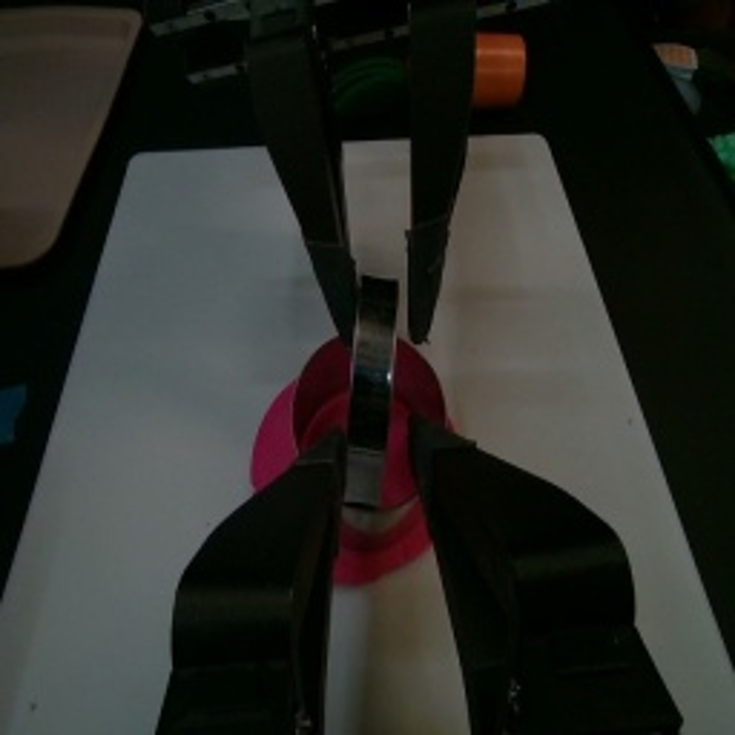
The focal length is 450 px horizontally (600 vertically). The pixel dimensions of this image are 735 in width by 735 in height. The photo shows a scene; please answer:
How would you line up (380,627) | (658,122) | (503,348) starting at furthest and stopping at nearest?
(658,122), (503,348), (380,627)

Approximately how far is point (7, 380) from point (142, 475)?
8.9 centimetres

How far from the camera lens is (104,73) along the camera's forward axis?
1.142 ft

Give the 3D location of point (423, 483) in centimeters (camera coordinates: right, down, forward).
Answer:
(1.5, 2.4, 13.0)

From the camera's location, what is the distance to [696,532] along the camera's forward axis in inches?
7.58

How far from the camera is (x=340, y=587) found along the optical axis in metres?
0.180

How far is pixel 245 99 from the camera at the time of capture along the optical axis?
332 millimetres

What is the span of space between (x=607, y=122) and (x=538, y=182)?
0.082 m

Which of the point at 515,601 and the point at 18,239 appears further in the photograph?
the point at 18,239

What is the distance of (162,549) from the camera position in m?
0.187

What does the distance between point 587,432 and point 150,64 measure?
0.372 meters

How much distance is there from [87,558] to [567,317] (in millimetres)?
246

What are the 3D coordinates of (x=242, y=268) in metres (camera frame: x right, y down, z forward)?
(-0.073, -0.045, 0.256)

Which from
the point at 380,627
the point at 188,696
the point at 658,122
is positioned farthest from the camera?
the point at 658,122

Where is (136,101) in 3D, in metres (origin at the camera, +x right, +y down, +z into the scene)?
(-0.174, -0.152, 0.330)

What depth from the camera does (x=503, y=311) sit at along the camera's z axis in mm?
244

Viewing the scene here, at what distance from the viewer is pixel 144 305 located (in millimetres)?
244

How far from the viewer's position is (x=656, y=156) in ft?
0.997

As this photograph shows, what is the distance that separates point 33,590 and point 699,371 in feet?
1.040

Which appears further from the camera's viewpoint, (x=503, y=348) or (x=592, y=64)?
(x=592, y=64)

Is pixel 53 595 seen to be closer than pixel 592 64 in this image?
Yes

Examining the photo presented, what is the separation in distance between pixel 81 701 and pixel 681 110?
44.2 centimetres

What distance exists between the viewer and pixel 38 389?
0.725 ft
